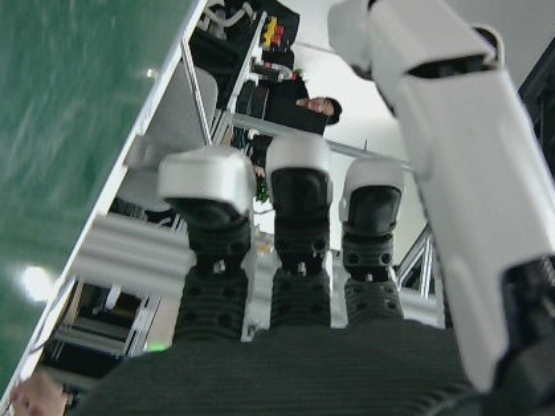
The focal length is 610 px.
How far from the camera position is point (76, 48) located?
298 mm

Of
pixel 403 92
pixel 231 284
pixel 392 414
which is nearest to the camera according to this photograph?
pixel 392 414

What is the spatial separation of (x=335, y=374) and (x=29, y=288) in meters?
0.282

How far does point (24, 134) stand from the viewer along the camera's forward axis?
27.5 cm

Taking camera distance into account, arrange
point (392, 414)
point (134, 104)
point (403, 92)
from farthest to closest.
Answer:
point (134, 104)
point (403, 92)
point (392, 414)

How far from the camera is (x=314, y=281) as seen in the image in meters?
0.201

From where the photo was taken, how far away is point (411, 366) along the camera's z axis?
97mm

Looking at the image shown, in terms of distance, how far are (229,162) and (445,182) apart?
79 millimetres

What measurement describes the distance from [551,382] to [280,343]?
4.7 cm

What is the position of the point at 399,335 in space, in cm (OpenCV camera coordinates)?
(2.2, 2.3, 11.0)

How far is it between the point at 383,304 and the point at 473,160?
110mm

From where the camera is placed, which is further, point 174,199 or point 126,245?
point 126,245

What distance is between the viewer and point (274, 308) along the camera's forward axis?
0.197 metres

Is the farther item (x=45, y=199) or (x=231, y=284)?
(x=45, y=199)

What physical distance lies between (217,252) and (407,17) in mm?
94

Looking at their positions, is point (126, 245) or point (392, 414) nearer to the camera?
point (392, 414)

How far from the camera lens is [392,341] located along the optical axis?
0.352 ft

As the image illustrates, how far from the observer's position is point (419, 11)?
11.4cm

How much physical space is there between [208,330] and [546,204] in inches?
4.20

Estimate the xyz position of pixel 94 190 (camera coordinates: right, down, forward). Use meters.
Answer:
(-0.115, -0.012, 0.398)

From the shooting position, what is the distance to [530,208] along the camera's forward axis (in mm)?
90

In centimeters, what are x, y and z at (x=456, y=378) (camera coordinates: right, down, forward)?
(2.7, 2.6, 9.3)

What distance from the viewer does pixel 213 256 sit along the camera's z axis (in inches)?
7.22
